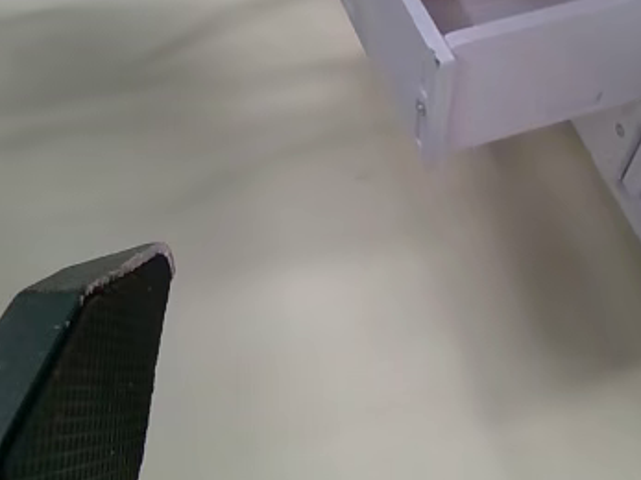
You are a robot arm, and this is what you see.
[request] Which one's nearer, the point at x=72, y=143 or the point at x=422, y=399?
[reply] The point at x=422, y=399.
[request] Estimate the distance from the camera to the point at x=484, y=71. Answer in centimetres.
[reply] 18.4 centimeters.
[request] What's nearer the camera in this picture, the point at x=335, y=257 or the point at x=36, y=355?
[reply] The point at x=36, y=355.
[request] The point at x=512, y=381 — depth? Answer in centimetres.
[reply] 24.8 centimeters.
